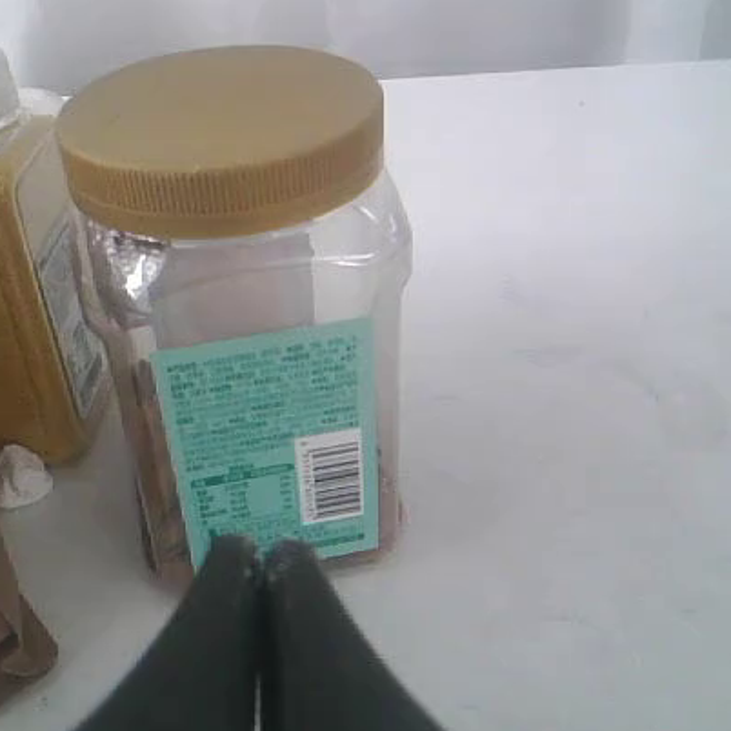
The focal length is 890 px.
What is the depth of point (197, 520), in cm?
29.1
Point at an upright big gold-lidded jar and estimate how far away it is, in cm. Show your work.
Position in the image: (240, 280)
Endpoints: (129, 333), (409, 278)
Span in the image = √((409 - 129)² + (333 - 278)²) = 285 px
Physical span ≈ 8.4 cm
Depth = focal length × physical span / span in the image = 890 × 8.4 / 285 = 26.2 cm
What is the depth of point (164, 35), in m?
0.76
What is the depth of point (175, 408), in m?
0.26
